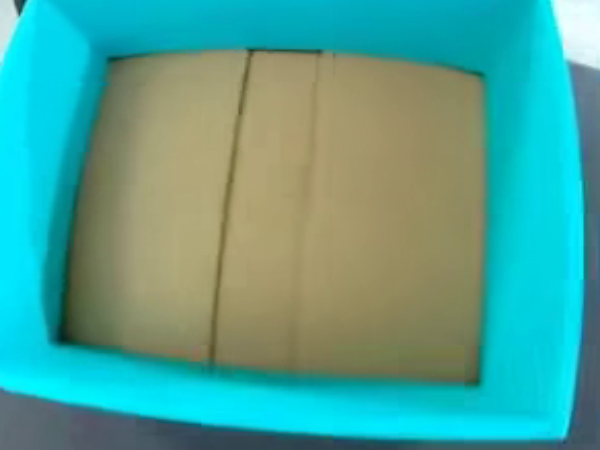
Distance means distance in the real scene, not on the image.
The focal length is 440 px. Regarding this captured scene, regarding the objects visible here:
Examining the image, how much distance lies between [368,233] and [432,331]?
0.299 feet

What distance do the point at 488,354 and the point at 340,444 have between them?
0.449 ft

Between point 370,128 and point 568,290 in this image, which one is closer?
point 568,290

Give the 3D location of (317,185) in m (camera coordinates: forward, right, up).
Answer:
(0.347, 0.014, 0.031)

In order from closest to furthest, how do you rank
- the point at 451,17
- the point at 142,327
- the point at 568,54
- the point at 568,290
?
the point at 568,290
the point at 451,17
the point at 142,327
the point at 568,54

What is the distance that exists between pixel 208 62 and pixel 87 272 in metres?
0.214

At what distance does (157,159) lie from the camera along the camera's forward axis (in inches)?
14.27

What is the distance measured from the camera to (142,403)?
0.629 feet

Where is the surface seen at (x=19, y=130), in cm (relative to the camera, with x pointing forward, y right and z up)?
(27.8, -21.1, 8.4)

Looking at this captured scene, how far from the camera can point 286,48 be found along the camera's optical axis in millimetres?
373

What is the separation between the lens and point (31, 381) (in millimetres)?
201

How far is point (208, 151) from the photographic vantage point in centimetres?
36.0

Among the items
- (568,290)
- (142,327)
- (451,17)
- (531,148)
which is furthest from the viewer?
(142,327)

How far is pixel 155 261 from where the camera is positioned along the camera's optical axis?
13.51 inches

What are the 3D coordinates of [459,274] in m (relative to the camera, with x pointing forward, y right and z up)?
(0.325, 0.125, -0.036)

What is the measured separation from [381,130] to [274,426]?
254mm

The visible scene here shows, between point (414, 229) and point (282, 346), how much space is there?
0.137 meters

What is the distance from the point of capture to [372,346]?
1.040 feet

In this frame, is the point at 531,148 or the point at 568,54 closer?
the point at 531,148

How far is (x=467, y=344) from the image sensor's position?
1.026 feet

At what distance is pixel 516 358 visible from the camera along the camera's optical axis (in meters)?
0.244

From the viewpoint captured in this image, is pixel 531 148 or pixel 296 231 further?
pixel 296 231

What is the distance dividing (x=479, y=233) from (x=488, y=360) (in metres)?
0.103
